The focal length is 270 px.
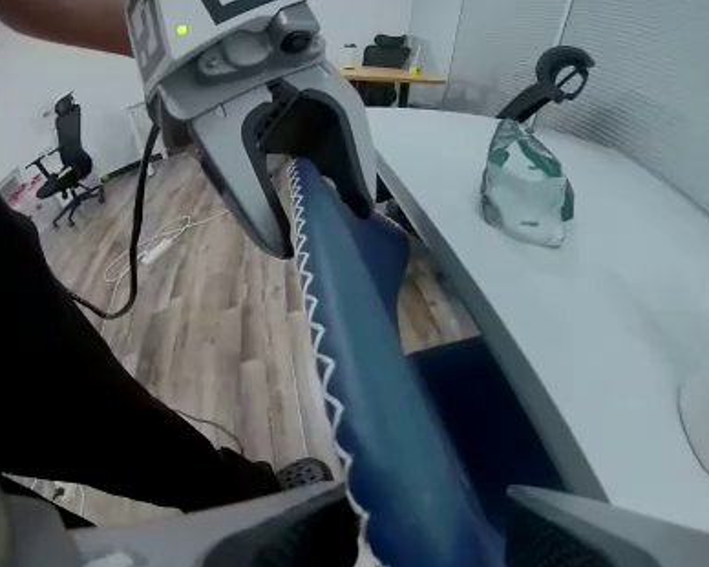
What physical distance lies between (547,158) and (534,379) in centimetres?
18.3

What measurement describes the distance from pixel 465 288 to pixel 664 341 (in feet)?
0.595

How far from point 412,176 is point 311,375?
82.8 cm

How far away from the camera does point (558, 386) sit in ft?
0.390

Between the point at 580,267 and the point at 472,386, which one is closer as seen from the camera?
the point at 580,267

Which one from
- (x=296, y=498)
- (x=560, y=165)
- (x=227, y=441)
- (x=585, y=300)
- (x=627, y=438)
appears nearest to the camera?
(x=296, y=498)

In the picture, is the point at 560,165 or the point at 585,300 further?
the point at 560,165

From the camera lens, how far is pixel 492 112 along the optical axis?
5.008 ft

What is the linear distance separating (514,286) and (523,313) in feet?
0.092

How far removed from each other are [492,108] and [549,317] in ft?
6.264

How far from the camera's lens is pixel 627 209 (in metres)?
0.320

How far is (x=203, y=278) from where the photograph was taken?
1.417 meters

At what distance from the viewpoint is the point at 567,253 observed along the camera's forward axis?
21.5 cm

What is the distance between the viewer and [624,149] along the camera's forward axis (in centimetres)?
72.9

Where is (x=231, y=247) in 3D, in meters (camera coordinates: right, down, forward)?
(-0.687, -0.211, 1.585)

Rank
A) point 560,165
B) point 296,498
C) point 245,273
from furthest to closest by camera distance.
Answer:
point 245,273, point 560,165, point 296,498

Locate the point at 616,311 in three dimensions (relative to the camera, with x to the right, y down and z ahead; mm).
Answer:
(207, 11, 158)

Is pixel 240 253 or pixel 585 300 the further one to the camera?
pixel 240 253

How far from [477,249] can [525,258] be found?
4.3 cm

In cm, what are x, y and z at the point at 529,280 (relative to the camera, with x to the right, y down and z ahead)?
(13.2, -0.7, 18.6)

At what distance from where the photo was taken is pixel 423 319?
3.695 ft

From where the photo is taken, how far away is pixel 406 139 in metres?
0.452

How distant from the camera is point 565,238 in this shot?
0.234 meters
